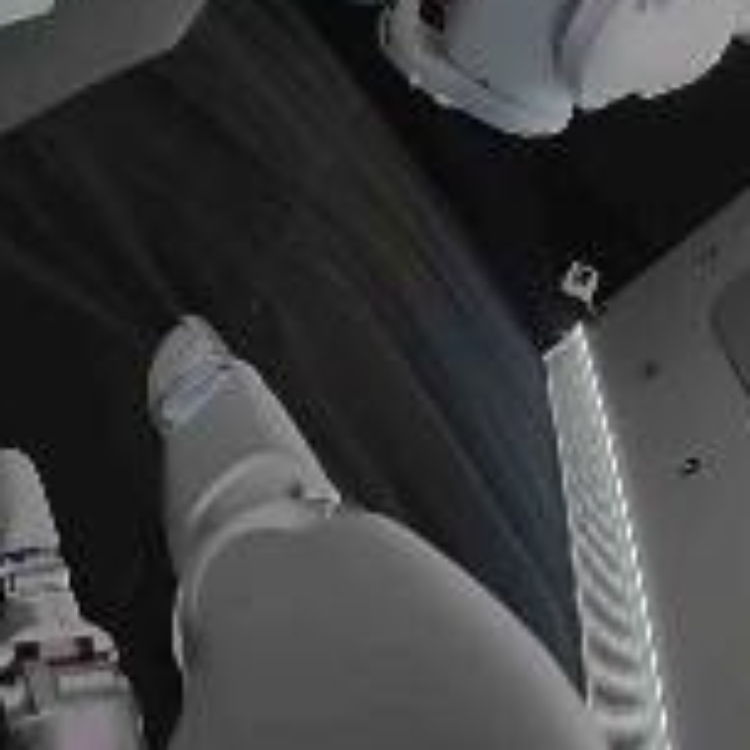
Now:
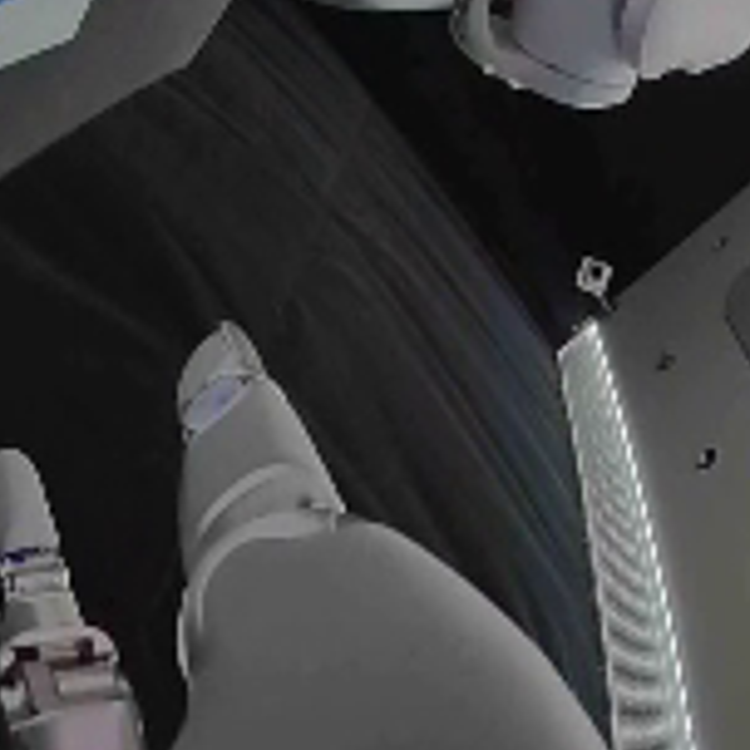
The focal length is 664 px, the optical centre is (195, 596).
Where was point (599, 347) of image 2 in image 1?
[585, 351]
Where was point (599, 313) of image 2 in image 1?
[586, 317]
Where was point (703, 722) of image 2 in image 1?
[679, 730]
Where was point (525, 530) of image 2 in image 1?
[508, 533]
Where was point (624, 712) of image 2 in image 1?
[601, 717]
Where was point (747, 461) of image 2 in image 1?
[730, 470]
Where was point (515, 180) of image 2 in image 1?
[505, 183]
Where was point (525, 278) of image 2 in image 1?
[514, 281]
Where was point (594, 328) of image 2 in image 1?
[580, 332]
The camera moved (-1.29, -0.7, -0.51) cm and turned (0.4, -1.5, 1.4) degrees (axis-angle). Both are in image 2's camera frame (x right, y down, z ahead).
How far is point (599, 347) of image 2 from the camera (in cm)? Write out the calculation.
In image 1: (585, 351)
Lens distortion: too large to triangulate
Estimated depth ≈ 255.2 cm
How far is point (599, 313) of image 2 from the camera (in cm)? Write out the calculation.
In image 1: (586, 317)
Lens distortion: too large to triangulate
Estimated depth ≈ 263.8 cm
